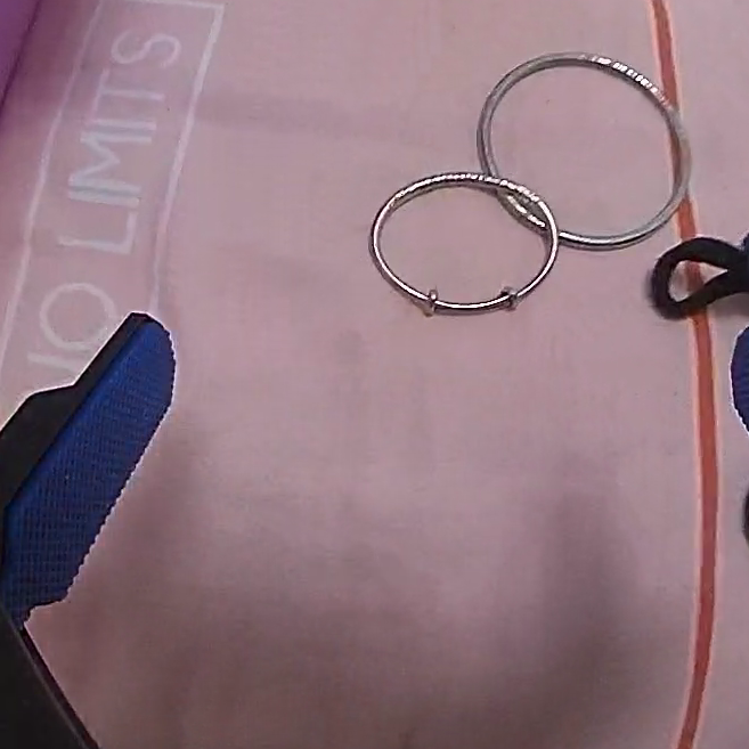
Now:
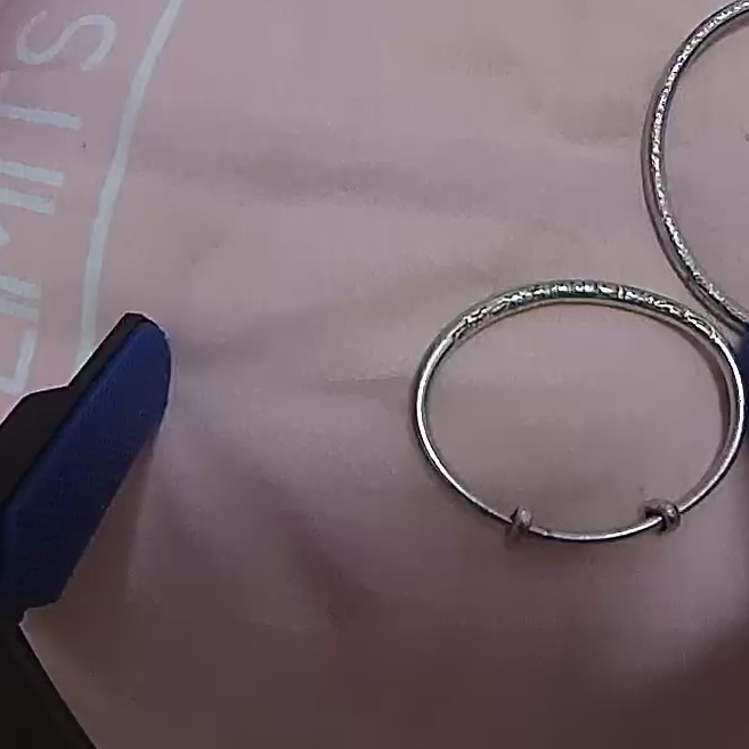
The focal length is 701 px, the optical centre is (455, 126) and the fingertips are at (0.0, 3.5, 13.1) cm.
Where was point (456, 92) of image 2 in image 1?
[381, 88]
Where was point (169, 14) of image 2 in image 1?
[213, 34]
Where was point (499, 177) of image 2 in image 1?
[406, 135]
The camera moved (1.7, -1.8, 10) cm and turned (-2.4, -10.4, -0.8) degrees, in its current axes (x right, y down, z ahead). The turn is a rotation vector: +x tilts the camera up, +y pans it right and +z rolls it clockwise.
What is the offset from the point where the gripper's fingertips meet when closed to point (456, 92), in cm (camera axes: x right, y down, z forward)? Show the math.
In image 1: (381, 88)
Lens distortion: small
With the camera's turn undone = (381, 88) rotated by (2.4, 10.4, 0.8) degrees = (509, 58)
Disparity in x = 509 - 456 = 53 px
Pixels from centre = 509 - 455 = 54 px
Depth = (focal length * move right - pixels from centre * move ahead) / disparity = (701 * 1.7 - 54 * 10) / 53 = (1191.7 - 540) / 53 = 651.7 / 53 = 12.3 cm
Right of the camera = (x - centre x) * depth / focal length = (456 - 455) * 12.3 / 701 = 0.0 cm
Down from the camera = (y - centre y) * depth / focal length = (92 - 126) * 12.3 / 701 = -0.6 cm
From the fingertips = (right, down, depth) - fingertips = (0.0, -0.6, 12.3) - (0.0, 3.5, 13.1) = (0.0, -4.1, -0.8) cm
Would the fingertips close on that exact spot? no
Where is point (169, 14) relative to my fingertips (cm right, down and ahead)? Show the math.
In image 1: (213, 34)
Lens distortion: large, but it has little effect on this depth
With the camera's turn undone = (213, 34) rotated by (2.4, 10.4, 0.8) degrees = (349, 6)
Disparity in x = 349 - 169 = 180 px
Pixels from centre = 349 - 455 = -106 px
Depth = (focal length * move right - pixels from centre * move ahead) / disparity = (701 * 1.7 - (-106) * 10) / 180 = (1191.7 - (-1060)) / 180 = 2251.7 / 180 = 12.5 cm
Right of the camera: about -5.5 cm
Down from the camera: about -2.1 cm
From the fingertips = (right, down, depth) - fingertips = (-5.5, -2.1, 12.5) - (0.0, 3.5, 13.1) = (-5.5, -5.6, -0.6) cm
Would the fingertips close on that exact spot? no
